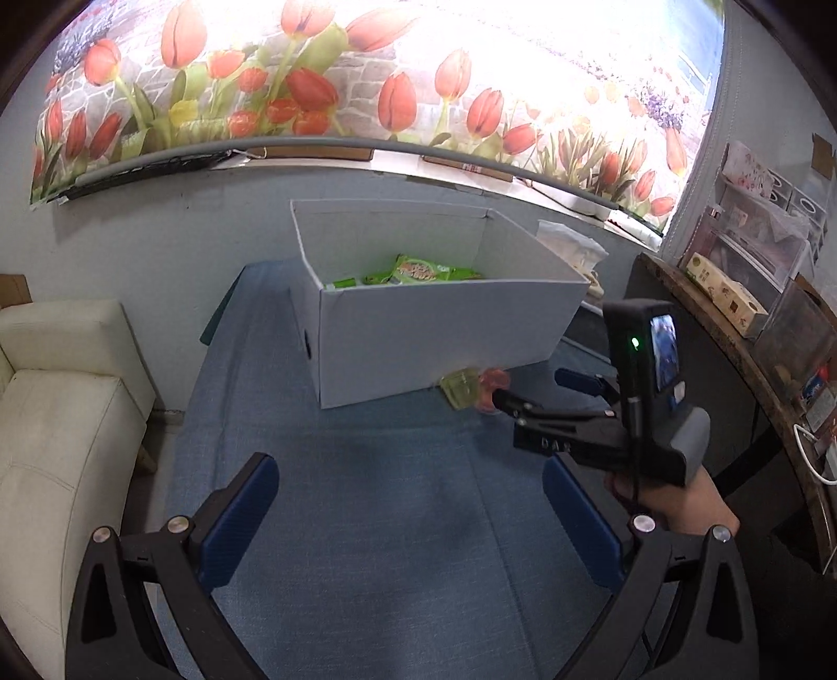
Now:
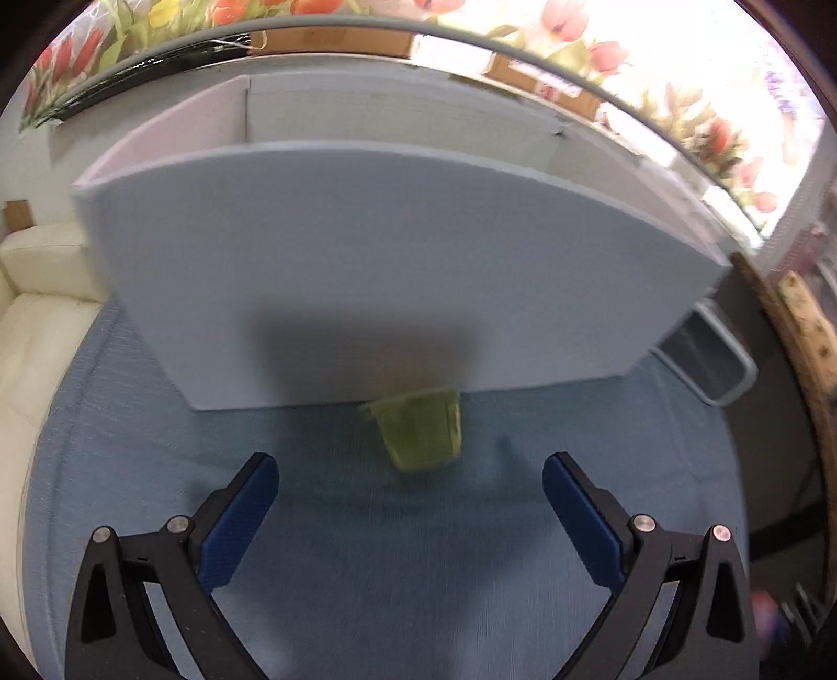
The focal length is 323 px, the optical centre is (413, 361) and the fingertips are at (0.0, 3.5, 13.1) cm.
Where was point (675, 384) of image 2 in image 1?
[585, 357]
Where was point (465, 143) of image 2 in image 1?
[428, 234]
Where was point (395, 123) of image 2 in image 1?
[384, 228]
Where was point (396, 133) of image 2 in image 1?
[386, 234]
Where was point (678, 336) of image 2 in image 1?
[578, 324]
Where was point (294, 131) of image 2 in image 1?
[324, 236]
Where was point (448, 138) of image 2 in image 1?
[418, 233]
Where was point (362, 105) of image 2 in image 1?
[365, 218]
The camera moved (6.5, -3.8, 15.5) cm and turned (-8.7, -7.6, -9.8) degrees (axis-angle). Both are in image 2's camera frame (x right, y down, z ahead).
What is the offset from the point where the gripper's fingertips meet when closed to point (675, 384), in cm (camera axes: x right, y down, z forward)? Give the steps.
Match in image 1: (585, 357)
Lens distortion: large, but it mostly cancels out here
Corrected for the turn = (585, 357) rotated by (8.7, 7.6, 9.8) degrees = (648, 341)
Shift in y = 341 - 384 = -43 px
Pixels from centre = 341 - 361 = -20 px
Depth = (focal length * move down - pixels from centre * move ahead) / shift = (323 * (-3.8) - (-20) * 15.5) / (-43) = (-1227.4 - (-310)) / (-43) = -917.4 / (-43) = 21.3 cm
Right of the camera ≈ 23.0 cm
Down from the camera ≈ 2.1 cm
Offset = (right, down, depth) - fingertips = (23.0, 2.1, 21.3) - (0.0, 3.5, 13.1) = (23.0, -1.4, 8.2) cm
Would closing now pinch that exact spot? no
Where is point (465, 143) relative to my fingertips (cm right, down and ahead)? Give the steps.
Match in image 1: (428, 234)
Lens distortion: too large to triangulate
Depth by eye ≈ 22.3 cm
Right of the camera ≈ 4.4 cm
Down from the camera ≈ -18.3 cm
Offset = (right, down, depth) - fingertips = (4.4, -18.3, 22.3) - (0.0, 3.5, 13.1) = (4.4, -21.8, 9.2) cm
Would closing now pinch that exact spot? no
